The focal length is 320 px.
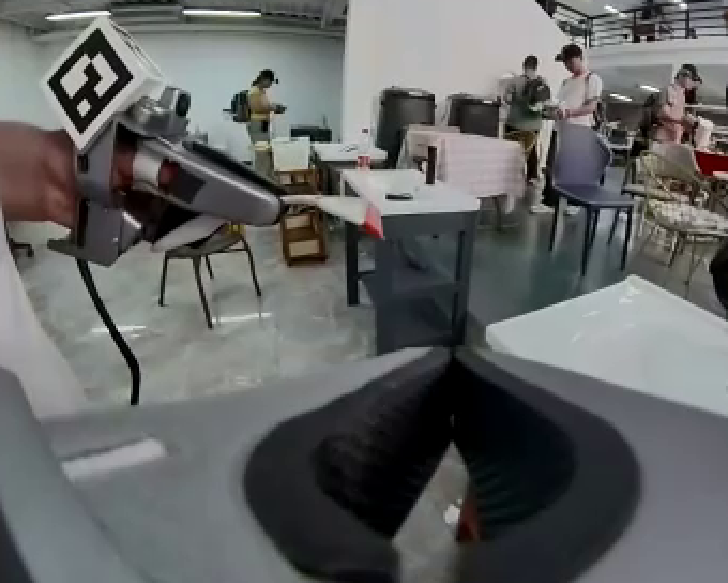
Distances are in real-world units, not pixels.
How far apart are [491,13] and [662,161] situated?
3.09 m

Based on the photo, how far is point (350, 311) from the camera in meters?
1.95

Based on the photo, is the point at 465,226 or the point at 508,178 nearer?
the point at 465,226

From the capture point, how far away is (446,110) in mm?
3275

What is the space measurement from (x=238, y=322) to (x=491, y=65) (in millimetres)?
3998

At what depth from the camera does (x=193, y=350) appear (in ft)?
5.46

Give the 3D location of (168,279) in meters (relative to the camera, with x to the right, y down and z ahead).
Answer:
(-1.344, -0.020, 2.223)

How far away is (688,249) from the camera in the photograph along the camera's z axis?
1630 millimetres

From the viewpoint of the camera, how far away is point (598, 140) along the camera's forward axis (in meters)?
1.48

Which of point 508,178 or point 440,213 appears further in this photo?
point 508,178

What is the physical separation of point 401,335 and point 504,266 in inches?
28.86

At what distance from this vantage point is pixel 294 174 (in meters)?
2.27

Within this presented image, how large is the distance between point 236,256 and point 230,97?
3999mm

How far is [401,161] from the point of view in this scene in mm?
2383

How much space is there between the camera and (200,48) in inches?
173.52

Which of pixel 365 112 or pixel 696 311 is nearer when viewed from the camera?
pixel 696 311

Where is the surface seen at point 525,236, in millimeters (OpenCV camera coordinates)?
(1117, -342, 2051)
